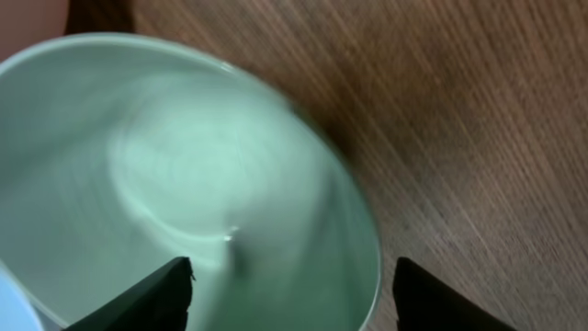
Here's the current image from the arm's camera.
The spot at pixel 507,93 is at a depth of 98 millimeters.
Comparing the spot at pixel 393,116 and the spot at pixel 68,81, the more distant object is the spot at pixel 393,116.
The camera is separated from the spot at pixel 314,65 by 103 millimeters.
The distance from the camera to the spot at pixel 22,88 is 74 millimeters.
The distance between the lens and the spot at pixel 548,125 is 100 millimeters.
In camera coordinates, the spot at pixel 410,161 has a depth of 113 millimeters.
